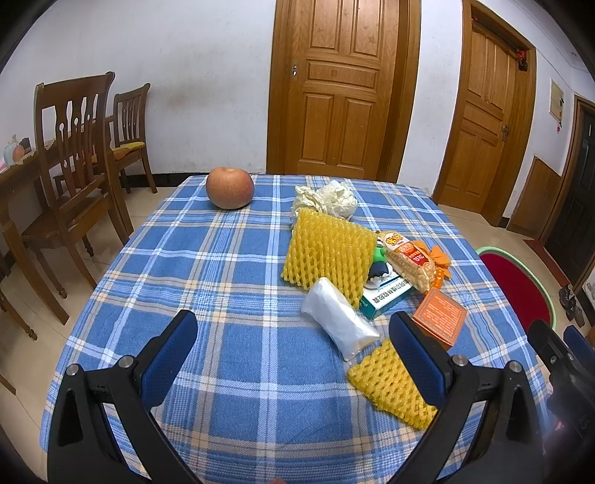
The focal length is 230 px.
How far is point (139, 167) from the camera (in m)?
1.56
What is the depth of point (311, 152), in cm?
171.7
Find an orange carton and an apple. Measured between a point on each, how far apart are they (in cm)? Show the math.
Orange carton: pixel (439, 312), depth ≈ 15.5 cm
Apple: pixel (230, 187), depth ≈ 31.5 cm
Gap across the image ≈ 25.5 cm
Depth gap = 31.5 - 15.5 = 16.0 cm
Distance = sqrt(gap across the image^2 + depth gap^2) = sqrt(25.5^2 + 16.0^2) = 30.1 cm
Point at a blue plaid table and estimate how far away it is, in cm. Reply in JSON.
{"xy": [208, 268], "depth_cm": 24.5}
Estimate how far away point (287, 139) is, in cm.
166.5
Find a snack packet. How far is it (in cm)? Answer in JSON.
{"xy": [408, 260], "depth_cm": 21.6}
